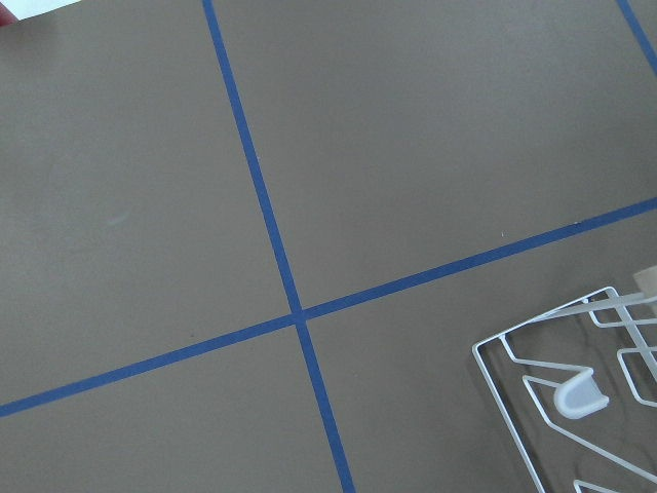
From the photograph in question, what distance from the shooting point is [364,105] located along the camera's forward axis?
47.5 centimetres

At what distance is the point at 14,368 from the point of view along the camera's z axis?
1.455ft

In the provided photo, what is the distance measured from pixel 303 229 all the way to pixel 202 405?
183 mm

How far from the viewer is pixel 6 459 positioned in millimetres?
426

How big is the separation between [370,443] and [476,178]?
259 millimetres

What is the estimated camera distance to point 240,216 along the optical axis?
1.508 ft

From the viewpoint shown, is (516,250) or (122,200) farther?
(122,200)

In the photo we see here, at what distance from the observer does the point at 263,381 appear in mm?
425

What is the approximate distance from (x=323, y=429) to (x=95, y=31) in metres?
0.476

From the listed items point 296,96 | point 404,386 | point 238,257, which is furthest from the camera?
point 296,96

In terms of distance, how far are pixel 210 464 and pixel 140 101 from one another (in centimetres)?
36.2

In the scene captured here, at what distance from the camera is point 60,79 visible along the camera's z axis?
50.6 cm

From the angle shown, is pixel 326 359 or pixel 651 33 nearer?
pixel 326 359

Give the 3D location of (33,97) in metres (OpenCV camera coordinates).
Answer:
(-0.313, -0.161, 0.504)

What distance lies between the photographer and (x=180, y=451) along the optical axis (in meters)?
0.418

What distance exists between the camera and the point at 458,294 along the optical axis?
0.430 meters

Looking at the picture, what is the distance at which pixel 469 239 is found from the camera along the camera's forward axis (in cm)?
44.0

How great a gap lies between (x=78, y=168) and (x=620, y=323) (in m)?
0.527

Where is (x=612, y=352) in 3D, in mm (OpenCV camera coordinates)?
(244, 90, 409)

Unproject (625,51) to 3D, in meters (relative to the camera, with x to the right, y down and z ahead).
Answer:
(0.294, -0.194, 0.468)

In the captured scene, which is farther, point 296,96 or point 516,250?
point 296,96

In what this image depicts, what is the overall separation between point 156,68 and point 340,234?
0.266 m

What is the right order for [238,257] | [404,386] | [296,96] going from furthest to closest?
1. [296,96]
2. [238,257]
3. [404,386]
